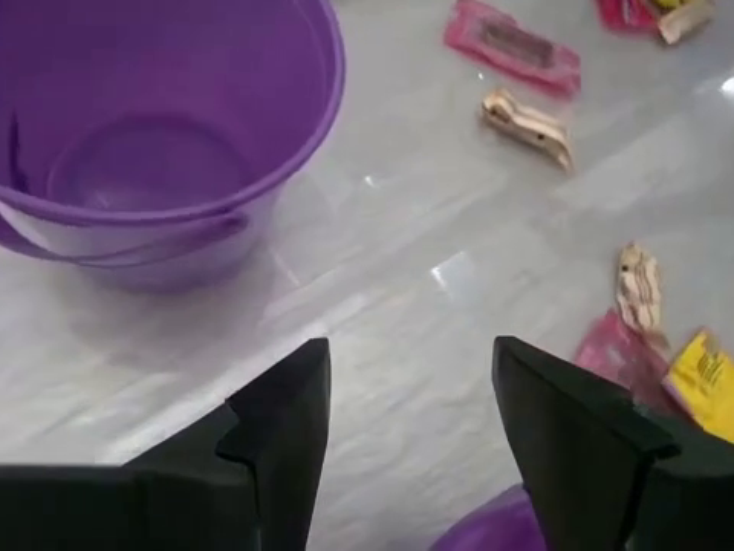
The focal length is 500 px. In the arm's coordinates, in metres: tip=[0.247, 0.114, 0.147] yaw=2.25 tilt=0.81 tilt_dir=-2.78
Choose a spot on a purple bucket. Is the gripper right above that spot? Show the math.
Purple bucket: at (110, 123)
Where the gripper would land: (290, 437)
Gap right in the image ≈ -0.108 m
Gap up in the image ≈ 0.154 m
Image right, in the arm's axes = (cos(yaw), sin(yaw)) = (cos(2.25), sin(2.25)) = (-0.628, 0.778)
Image up, in the arm's axes = (-sin(yaw), cos(yaw)) = (-0.778, -0.628)
Move = gap right * image right + gap up * image up = -0.108 * (-0.628, 0.778) + 0.154 * (-0.778, -0.628) = (-0.052, -0.181) m
New position = tip + move = (0.247, 0.114) + (-0.052, -0.181) = (0.195, -0.067) m
Distance to move = sqrt((-0.052)^2 + (-0.181)^2) = 0.188 m
Lined up (within 0.02 m)? 0.188 >= 0.02, so no
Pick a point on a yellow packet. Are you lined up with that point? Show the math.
Yellow packet: at (705, 383)
Where the gripper would land: (290, 437)
Gap right in the image ≈ 0.255 m
Gap up in the image ≈ 0.039 m
Image right, in the arm's axes = (cos(yaw), sin(yaw)) = (cos(2.25), sin(2.25)) = (-0.628, 0.778)
Image up, in the arm's axes = (-sin(yaw), cos(yaw)) = (-0.778, -0.628)
Move = gap right * image right + gap up * image up = 0.255 * (-0.628, 0.778) + 0.039 * (-0.778, -0.628) = (-0.190, 0.174) m
New position = tip + move = (0.247, 0.114) + (-0.190, 0.174) = (0.057, 0.288) m
Distance to move = sqrt((-0.190)^2 + 0.174^2) = 0.258 m
Lined up (within 0.02 m)? 0.258 >= 0.02, so no
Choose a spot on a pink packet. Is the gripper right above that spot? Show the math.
Pink packet: at (485, 32)
Where the gripper would land: (290, 437)
Gap right in the image ≈ 0.127 m
Gap up in the image ≈ 0.297 m
Image right, in the arm's axes = (cos(yaw), sin(yaw)) = (cos(2.25), sin(2.25)) = (-0.628, 0.778)
Image up, in the arm's axes = (-sin(yaw), cos(yaw)) = (-0.778, -0.628)
Move = gap right * image right + gap up * image up = 0.127 * (-0.628, 0.778) + 0.297 * (-0.778, -0.628) = (-0.311, -0.088) m
New position = tip + move = (0.247, 0.114) + (-0.311, -0.088) = (-0.064, 0.026) m
Distance to move = sqrt((-0.311)^2 + (-0.088)^2) = 0.323 m
Lined up (within 0.02 m)? 0.323 >= 0.02, so no
